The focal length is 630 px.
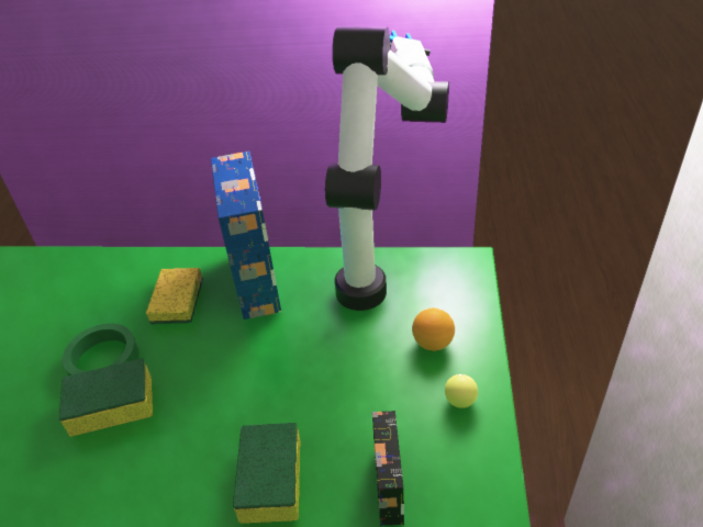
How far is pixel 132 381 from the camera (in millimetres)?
790

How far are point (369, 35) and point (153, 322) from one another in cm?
50.2

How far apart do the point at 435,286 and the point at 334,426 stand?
0.28m

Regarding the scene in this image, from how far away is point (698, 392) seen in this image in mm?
842

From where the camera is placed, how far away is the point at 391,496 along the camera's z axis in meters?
0.64

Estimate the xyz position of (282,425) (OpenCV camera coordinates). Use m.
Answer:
(-0.080, 0.188, 0.732)

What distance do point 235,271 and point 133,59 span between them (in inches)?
23.68

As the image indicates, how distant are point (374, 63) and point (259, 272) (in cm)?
31.4

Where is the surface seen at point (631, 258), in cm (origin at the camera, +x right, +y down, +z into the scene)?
(97.5, -1.7, 225.4)

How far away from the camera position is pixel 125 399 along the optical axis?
0.77m

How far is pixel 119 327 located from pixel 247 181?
0.917ft

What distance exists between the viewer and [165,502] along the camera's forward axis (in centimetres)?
70.7

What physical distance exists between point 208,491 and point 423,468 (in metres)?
0.25

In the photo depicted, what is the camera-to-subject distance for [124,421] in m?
0.79

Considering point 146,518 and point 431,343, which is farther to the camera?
point 431,343

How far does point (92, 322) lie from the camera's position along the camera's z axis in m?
0.93

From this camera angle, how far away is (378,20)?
1.13 m

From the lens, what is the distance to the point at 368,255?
86.9cm

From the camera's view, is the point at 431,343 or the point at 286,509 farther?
the point at 431,343

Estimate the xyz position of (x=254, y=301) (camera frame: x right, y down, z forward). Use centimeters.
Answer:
(-13.9, 5.4, 89.8)
